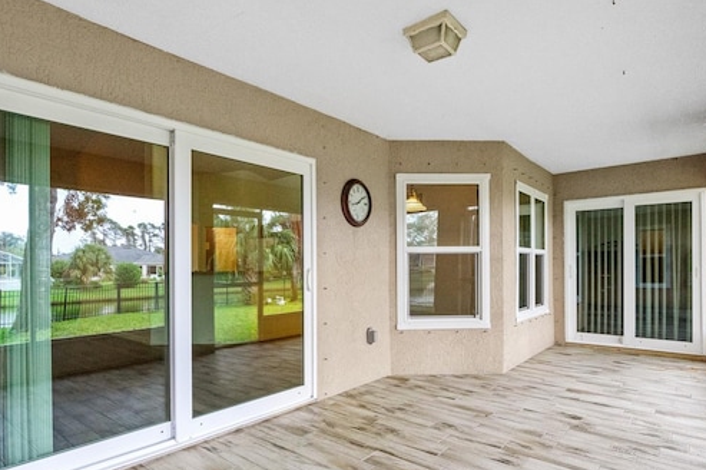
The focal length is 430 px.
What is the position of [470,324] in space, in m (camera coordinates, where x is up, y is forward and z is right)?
(-0.95, 4.63, 1.22)

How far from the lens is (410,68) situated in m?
2.98

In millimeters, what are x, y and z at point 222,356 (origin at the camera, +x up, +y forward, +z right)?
(-854, 2913, -924)

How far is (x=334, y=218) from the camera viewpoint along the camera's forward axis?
386 centimetres

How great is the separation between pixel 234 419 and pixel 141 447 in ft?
2.21

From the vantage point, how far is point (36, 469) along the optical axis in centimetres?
196

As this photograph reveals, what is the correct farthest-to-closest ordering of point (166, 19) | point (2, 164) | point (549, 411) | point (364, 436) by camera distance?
point (549, 411) → point (364, 436) → point (166, 19) → point (2, 164)

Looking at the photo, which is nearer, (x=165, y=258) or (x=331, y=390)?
(x=165, y=258)

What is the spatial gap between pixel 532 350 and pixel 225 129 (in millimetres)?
4493

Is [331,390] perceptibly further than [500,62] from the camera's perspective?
Yes

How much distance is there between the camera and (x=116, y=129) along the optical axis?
239 cm

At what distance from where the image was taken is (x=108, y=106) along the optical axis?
232cm

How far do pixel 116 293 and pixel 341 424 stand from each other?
1793mm

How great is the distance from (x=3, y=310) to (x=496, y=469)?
107 inches

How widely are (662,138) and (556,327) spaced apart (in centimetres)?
274

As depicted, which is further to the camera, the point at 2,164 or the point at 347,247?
the point at 347,247

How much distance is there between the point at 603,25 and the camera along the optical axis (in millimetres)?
2556

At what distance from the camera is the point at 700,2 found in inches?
93.5

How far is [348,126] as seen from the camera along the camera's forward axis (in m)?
4.09

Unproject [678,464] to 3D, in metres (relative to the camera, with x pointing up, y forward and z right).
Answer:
(-1.32, 2.58, 1.85)

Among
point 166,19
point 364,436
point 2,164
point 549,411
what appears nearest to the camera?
point 2,164

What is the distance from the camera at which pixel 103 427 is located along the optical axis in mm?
2267

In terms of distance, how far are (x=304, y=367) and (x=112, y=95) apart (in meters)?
2.41
